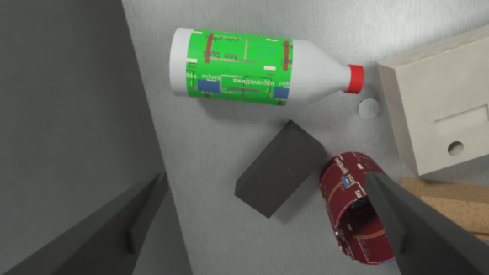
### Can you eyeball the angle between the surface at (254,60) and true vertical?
67 deg

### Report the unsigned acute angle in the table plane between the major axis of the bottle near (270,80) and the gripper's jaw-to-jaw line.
6 deg

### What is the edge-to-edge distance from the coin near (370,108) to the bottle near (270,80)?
3.5 centimetres

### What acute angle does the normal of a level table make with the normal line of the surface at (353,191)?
89 deg

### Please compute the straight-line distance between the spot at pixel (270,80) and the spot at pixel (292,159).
10.6 centimetres

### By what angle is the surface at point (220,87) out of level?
28 deg

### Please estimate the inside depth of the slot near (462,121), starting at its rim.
0.3 centimetres

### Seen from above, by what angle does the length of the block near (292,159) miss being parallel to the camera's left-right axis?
52 deg

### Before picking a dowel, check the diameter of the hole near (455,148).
1.7 centimetres

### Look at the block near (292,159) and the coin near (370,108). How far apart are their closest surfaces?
5.6 centimetres

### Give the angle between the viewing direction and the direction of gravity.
21 deg

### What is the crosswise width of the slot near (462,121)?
2.1 centimetres

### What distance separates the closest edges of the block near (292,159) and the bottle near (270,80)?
2.5 centimetres

